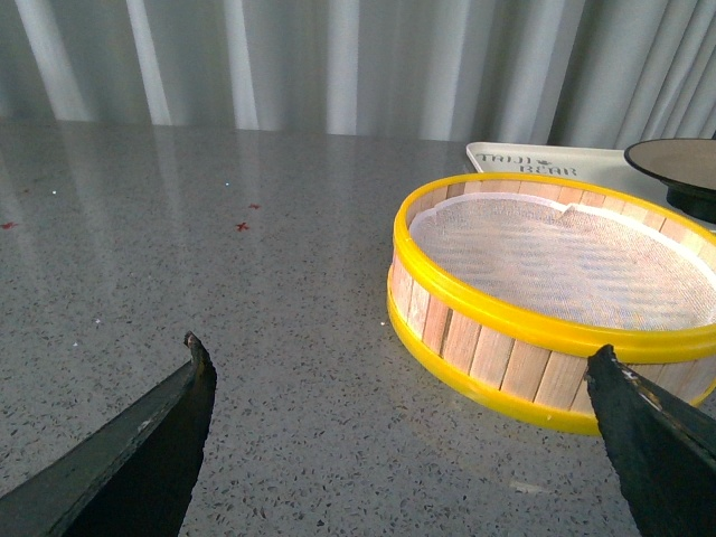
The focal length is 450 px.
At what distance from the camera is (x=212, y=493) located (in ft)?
0.657

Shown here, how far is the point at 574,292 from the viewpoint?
30.4cm

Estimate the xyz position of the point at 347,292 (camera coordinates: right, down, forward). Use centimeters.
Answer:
(-0.7, 1.3, 34.0)

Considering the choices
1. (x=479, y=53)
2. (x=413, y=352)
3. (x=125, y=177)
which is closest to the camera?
(x=413, y=352)

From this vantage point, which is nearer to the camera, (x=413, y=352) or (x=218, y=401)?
(x=218, y=401)

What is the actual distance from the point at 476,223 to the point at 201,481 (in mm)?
283

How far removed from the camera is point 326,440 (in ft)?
0.746

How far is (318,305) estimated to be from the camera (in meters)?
0.325

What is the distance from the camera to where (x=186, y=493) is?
86 mm

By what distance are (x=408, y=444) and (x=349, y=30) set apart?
59.5 cm

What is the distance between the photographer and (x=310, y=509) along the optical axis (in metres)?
0.196

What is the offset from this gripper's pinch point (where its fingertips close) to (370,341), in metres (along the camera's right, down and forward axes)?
(0.000, 0.022, 0.192)

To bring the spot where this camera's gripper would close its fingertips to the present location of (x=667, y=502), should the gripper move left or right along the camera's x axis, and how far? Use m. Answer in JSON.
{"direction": "right", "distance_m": 0.045}

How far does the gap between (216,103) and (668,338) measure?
70.3cm

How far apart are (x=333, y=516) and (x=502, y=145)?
63.9 centimetres

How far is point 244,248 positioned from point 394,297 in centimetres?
15.8

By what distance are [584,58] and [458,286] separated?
0.611m

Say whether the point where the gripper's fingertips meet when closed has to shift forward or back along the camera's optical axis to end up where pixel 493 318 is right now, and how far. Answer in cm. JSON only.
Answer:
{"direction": "forward", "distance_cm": 12.1}

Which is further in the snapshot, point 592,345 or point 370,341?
point 370,341

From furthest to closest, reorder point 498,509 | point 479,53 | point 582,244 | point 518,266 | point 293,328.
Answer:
point 479,53
point 582,244
point 518,266
point 293,328
point 498,509

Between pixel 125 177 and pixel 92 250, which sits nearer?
pixel 92 250

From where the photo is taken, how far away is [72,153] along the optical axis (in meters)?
0.594

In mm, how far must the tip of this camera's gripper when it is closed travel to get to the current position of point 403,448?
140

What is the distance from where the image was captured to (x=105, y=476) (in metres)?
0.064

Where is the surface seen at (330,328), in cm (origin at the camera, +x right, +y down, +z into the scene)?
(-1.8, 3.6, 30.4)

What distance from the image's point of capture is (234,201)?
478 mm

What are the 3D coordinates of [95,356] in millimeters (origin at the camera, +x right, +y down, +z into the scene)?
(-160, 49, 271)
